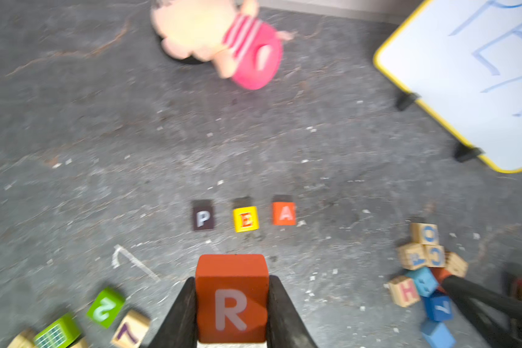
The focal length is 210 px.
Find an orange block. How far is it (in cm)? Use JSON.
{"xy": [230, 277], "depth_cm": 8.2}
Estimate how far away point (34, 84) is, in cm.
28.3
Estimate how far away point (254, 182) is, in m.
0.306
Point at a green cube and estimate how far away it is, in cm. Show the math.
Pixel: (106, 307)
Opposite edges: (95, 299), (118, 314)
Apparent size = √((118 - 95)² + (314 - 299)²) = 27 px
Physical size ≈ 3.0 cm
Distance = focal length × physical size / apparent size = 210 × 3.0 / 27 = 23.3 cm
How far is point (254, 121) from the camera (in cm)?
32.3
